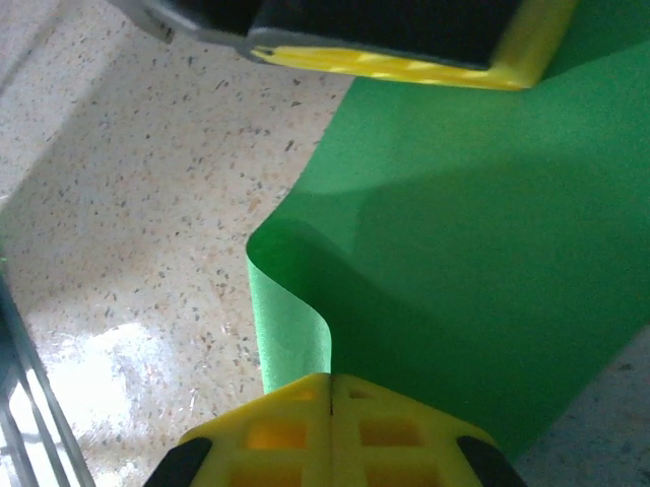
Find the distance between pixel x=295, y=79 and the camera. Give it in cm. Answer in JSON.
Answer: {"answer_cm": 13.6}
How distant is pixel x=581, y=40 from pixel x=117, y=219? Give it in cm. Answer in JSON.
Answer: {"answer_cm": 19.5}
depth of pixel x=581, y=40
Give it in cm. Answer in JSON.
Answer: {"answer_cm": 8.8}
